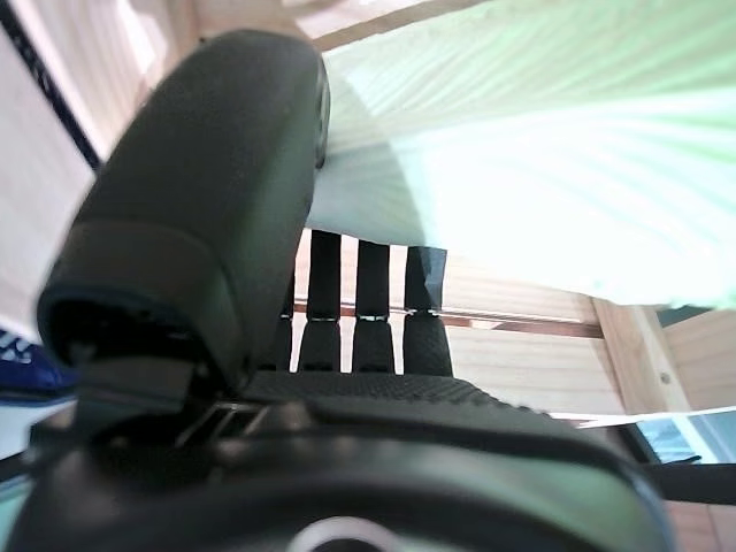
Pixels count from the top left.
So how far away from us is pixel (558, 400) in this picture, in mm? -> 273 millimeters
